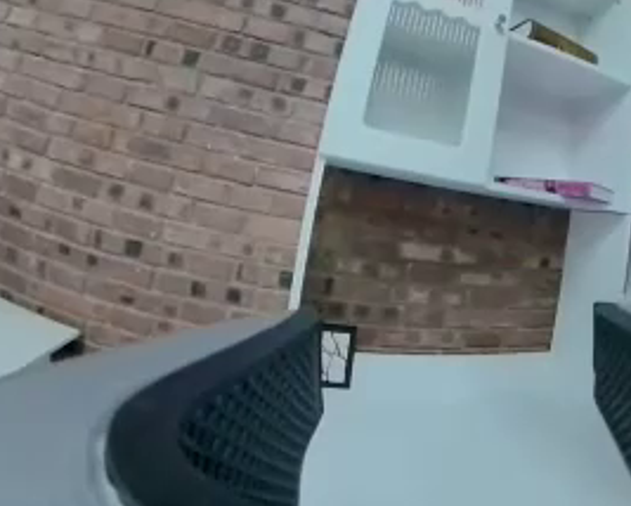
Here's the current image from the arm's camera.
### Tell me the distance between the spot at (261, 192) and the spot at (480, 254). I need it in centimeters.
59.6 centimeters or so.

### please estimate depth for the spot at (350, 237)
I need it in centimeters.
I'd say 92.2 centimeters.

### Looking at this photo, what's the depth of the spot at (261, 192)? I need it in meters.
The camera is 0.906 meters from the spot at (261, 192).

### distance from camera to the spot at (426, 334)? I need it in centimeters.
97.3 centimeters, roughly.

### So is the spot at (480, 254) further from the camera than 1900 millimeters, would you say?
Nope

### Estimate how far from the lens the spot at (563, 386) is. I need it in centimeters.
82.6 centimeters from the camera.

